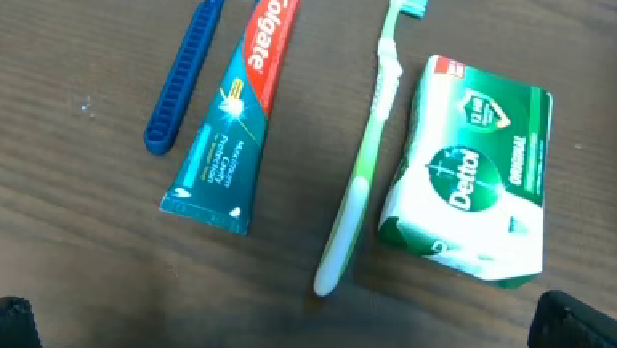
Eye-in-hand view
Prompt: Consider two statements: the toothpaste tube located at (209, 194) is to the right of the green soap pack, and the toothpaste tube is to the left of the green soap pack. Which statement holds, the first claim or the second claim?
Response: the second claim

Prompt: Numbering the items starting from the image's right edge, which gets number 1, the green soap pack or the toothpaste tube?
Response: the green soap pack

